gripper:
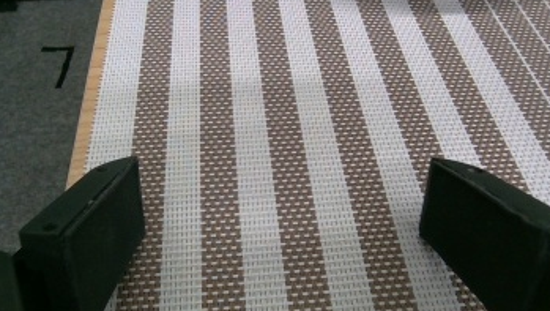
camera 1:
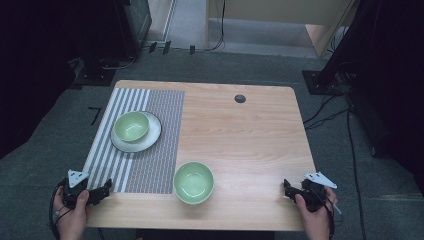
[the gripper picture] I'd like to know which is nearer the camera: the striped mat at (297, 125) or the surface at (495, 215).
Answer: The surface at (495, 215).
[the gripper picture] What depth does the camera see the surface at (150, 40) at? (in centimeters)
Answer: Approximately 13.4 cm.
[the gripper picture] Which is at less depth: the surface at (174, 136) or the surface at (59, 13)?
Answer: The surface at (174, 136).
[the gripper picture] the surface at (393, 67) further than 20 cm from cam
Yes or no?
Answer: No.
